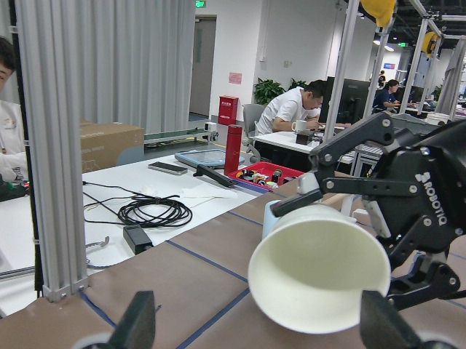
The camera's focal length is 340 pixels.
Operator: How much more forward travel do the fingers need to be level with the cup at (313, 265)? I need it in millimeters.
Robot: approximately 129 mm
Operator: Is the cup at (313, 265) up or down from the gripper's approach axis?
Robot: down
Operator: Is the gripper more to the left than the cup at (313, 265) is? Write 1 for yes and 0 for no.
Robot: 1
